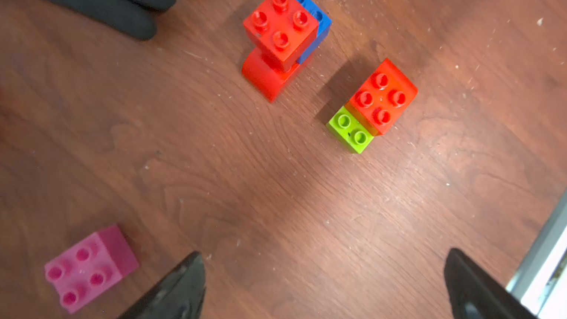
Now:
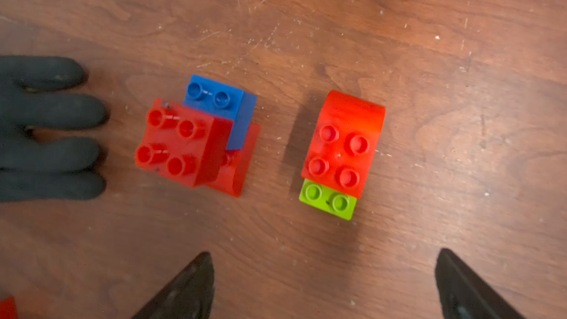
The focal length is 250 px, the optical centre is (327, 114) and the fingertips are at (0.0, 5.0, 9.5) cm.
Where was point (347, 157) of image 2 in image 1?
[387, 103]
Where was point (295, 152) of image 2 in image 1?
[329, 92]
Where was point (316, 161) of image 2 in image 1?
[365, 94]
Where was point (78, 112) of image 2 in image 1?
out of view
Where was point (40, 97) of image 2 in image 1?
out of view
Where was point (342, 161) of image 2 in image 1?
[381, 104]
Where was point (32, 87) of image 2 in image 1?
out of view
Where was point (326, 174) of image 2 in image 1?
[370, 106]
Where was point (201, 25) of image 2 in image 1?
out of view
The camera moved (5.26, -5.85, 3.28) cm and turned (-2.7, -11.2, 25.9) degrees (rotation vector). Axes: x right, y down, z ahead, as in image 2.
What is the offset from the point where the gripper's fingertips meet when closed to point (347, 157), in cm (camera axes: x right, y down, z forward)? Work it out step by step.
Same point in image 1: (387, 103)
Lens distortion: small
With the camera's turn undone = (387, 103) rotated by (2.7, 11.2, -25.9) degrees = (426, 52)
Parallax in y = 52 - 157 = -105 px
Pixels from centre = 52 - 114 = -62 px
Depth = (focal length * move down - pixels from centre * move ahead) / parallax = (250 * (-5.85) - (-62) * 3.28) / (-105) = (-1462.5 - (-203.36)) / (-105) = -1259.14 / (-105) = 12.0 cm
Right of the camera = (x - centre x) * depth / focal length = (347 - 327) * 12.0 / 250 = 1.0 cm
Down from the camera = (y - centre y) * depth / focal length = (157 - 114) * 12.0 / 250 = 2.1 cm
Offset = (right, down, depth) - fingertips = (1.0, 2.1, 12.0) - (0.0, 5.0, 9.5) = (1.0, -2.9, 2.5) cm
Would closing now pinch that exact spot? no
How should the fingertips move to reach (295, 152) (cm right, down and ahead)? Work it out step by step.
Same point in image 1: (329, 92)
Lens distortion: small
With the camera's turn undone = (329, 92) rotated by (2.7, 11.2, -25.9) degrees = (364, 70)
Parallax in y = 70 - 152 = -82 px
Pixels from centre = 70 - 114 = -44 px
Depth = (focal length * move down - pixels from centre * move ahead) / parallax = (250 * (-5.85) - (-44) * 3.28) / (-82) = (-1462.5 - (-144.32)) / (-82) = -1318.18 / (-82) = 16.1 cm
Right of the camera ≈ -2.1 cm
Down from the camera ≈ 2.3 cm
Offset = (right, down, depth) - fingertips = (-2.1, 2.3, 16.1) - (0.0, 5.0, 9.5) = (-2.1, -2.7, 6.6) cm
Would closing now pinch that exact spot? no
